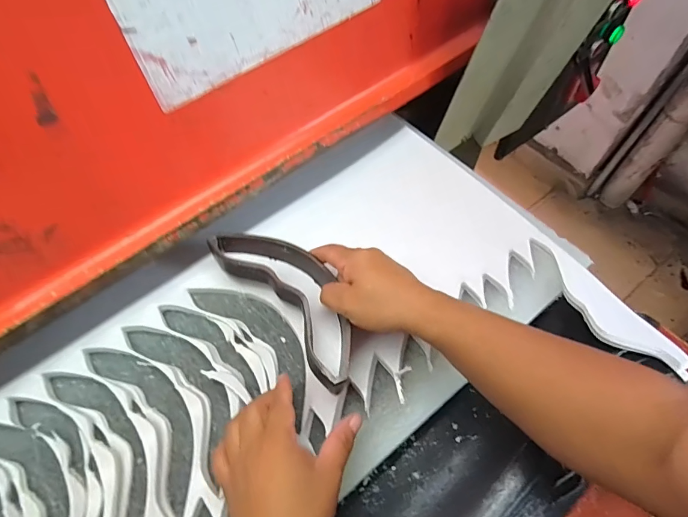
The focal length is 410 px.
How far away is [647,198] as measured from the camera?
5.865ft

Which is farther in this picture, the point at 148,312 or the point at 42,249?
the point at 148,312

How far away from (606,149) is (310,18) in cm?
164.1

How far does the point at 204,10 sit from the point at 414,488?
0.45m

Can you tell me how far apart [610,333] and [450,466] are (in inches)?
8.55

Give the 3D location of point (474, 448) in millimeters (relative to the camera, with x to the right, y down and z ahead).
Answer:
(129, 189, 412)

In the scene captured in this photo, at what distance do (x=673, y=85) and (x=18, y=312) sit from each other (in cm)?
175.9

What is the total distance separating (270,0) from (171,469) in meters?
0.43

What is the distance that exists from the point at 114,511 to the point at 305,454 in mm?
188

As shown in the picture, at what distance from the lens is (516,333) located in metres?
0.34

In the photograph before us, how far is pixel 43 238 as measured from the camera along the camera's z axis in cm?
35.0

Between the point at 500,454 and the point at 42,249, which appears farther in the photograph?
the point at 500,454

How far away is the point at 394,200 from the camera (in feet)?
1.78

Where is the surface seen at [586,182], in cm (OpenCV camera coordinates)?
(103.2, -32.3, 176.7)

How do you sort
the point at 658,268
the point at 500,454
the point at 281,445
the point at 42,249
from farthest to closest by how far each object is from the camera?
the point at 658,268 → the point at 500,454 → the point at 42,249 → the point at 281,445

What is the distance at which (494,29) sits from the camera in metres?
0.46

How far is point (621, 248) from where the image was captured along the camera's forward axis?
5.568 ft

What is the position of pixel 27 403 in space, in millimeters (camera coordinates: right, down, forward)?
(-323, 148, 415)

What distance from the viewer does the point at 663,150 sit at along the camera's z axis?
1537mm

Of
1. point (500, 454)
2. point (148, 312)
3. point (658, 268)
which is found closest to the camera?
point (500, 454)

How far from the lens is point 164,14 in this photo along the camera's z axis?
0.29 metres

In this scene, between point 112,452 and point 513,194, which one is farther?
point 513,194

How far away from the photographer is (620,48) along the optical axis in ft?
4.46
